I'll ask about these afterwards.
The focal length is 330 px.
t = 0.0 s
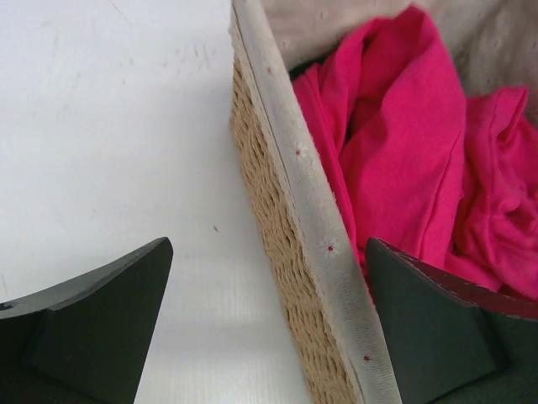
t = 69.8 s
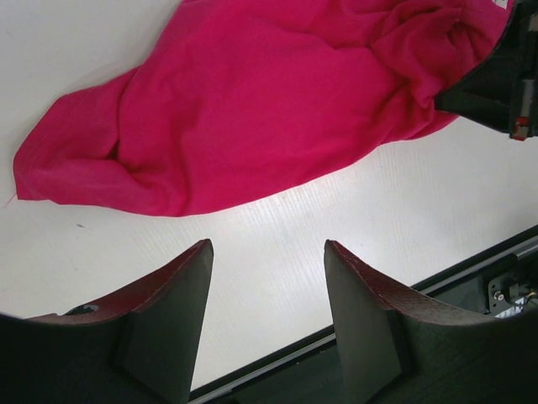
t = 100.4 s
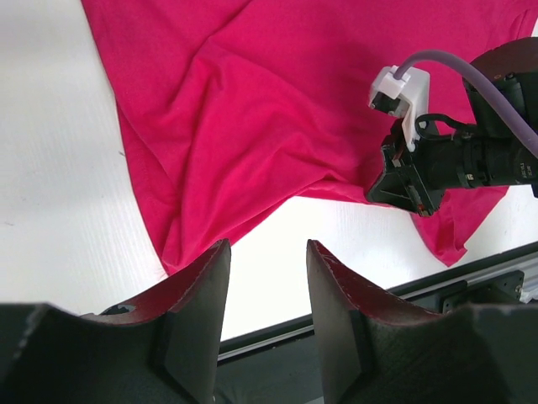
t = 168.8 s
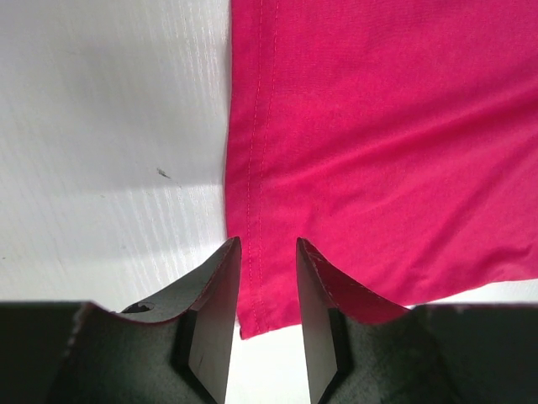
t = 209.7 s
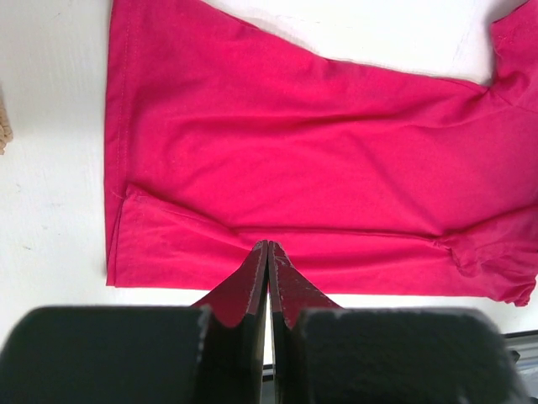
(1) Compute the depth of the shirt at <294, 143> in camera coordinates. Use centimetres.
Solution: Close to 31.9 centimeters.
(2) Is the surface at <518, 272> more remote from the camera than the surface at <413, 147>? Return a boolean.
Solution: true
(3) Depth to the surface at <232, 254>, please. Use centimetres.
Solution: The surface at <232, 254> sits about 36.5 centimeters away.
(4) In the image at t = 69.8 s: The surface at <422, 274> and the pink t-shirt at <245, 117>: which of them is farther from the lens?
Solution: The surface at <422, 274> is the farther one.
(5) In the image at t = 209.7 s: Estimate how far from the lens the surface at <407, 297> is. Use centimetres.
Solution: It's roughly 47.3 centimeters from the lens.
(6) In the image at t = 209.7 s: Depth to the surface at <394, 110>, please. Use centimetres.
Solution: Roughly 32.4 centimeters.
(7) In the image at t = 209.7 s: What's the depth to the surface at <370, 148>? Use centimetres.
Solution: Its depth is about 33.8 centimeters.
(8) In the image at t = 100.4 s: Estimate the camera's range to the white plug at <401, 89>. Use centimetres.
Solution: 29.3 centimeters, roughly.
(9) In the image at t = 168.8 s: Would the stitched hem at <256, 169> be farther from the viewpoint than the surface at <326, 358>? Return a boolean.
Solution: true
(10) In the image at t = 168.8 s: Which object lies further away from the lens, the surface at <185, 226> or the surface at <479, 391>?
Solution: That's the surface at <185, 226>.
